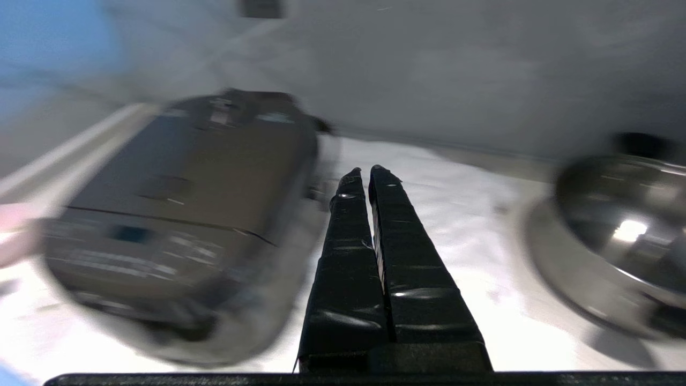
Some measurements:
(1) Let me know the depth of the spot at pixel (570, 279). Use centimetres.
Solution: 43.4cm or so.
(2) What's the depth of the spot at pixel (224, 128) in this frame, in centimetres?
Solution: About 43.3cm.
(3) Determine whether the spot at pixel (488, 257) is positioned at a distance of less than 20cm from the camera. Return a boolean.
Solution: False
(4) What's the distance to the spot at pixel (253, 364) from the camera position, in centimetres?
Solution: It's 40.9cm away.
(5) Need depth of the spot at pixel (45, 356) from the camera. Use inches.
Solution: The spot at pixel (45, 356) sits about 17.6in away.
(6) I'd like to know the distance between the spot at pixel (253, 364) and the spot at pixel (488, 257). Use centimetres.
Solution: 35.6cm
